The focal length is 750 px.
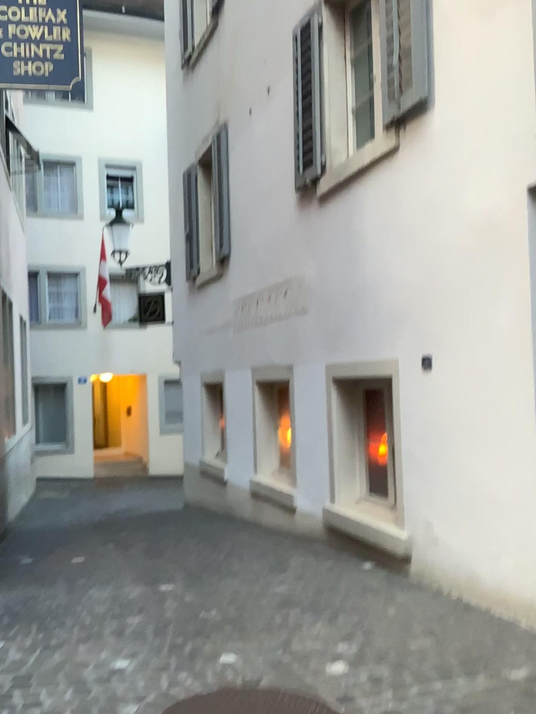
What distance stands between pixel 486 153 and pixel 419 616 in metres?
2.50

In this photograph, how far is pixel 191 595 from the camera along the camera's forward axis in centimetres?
468

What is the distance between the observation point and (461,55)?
4240mm

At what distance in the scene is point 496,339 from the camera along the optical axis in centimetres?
398

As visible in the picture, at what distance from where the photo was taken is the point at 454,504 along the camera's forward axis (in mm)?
4373

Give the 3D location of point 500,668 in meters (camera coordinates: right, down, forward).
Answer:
(1.00, 1.34, 3.24)

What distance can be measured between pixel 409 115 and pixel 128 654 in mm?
3585

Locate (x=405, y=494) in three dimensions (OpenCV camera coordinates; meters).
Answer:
(0.91, 0.90, 4.96)

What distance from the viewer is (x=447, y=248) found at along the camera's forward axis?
4.40 m

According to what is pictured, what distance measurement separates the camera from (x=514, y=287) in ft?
12.5

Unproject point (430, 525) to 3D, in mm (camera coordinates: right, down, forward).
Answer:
(1001, 1043, 4649)

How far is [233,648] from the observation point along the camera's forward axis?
3.68 m

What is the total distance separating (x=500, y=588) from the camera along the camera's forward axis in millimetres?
3945

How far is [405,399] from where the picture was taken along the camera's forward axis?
494cm
